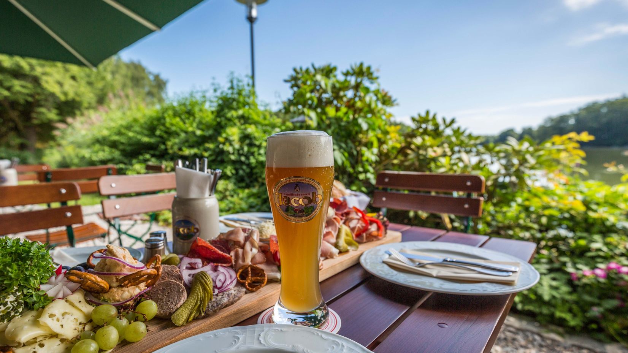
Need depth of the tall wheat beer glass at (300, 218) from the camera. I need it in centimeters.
Close to 47.2 centimeters.
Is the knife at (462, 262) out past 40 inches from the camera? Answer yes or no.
No
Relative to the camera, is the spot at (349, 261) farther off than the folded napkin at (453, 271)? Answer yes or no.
Yes
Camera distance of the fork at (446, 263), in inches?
Approximately 22.9 inches.
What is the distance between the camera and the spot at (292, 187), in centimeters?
46.3 centimeters from the camera.
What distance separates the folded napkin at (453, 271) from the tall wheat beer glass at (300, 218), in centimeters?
Estimated: 25.5 centimeters.
